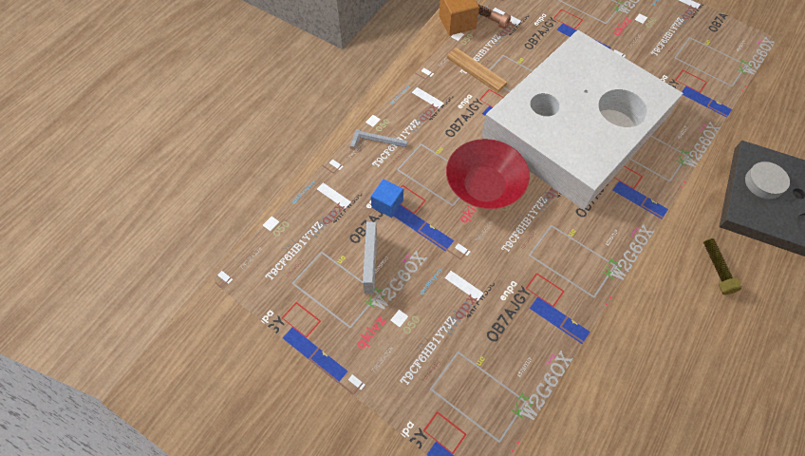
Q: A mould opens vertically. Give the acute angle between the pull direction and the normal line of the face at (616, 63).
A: approximately 0 deg
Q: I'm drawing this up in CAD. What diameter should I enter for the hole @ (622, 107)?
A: approximately 2 inches
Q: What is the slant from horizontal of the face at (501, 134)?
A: approximately 90 deg
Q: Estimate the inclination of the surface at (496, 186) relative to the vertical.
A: approximately 90 deg
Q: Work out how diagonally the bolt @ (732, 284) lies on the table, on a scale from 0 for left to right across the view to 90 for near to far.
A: approximately 80 deg
